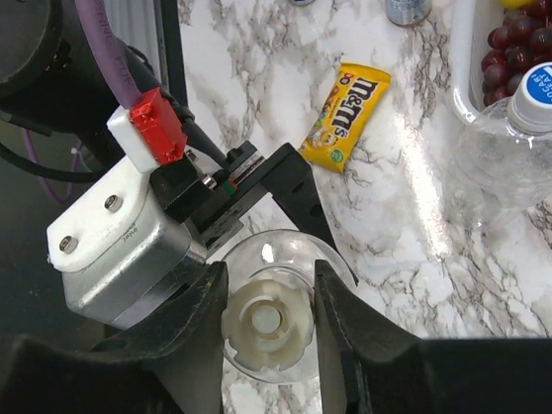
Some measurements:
Between the surface at (x=324, y=2) and the surface at (x=65, y=6), how far is it? Use a full sentence. The segment joining the surface at (x=65, y=6) and the surface at (x=324, y=2) has a length of 432 mm.
What is the true 3D distance from the surface at (x=542, y=41) to the surface at (x=216, y=293)? Use a full sentence. The distance of the surface at (x=542, y=41) from the surface at (x=216, y=293) is about 372 mm.
Which is the closer of the two, the surface at (x=542, y=41) or the surface at (x=216, y=293)? Use a full sentence. Checking the surface at (x=542, y=41) against the surface at (x=216, y=293), the one with less depth is the surface at (x=216, y=293).
I want the one farther from the camera, the surface at (x=545, y=266) or the surface at (x=65, y=6). Use a full sentence. Comparing the surface at (x=65, y=6) and the surface at (x=545, y=266), the more distant object is the surface at (x=545, y=266).
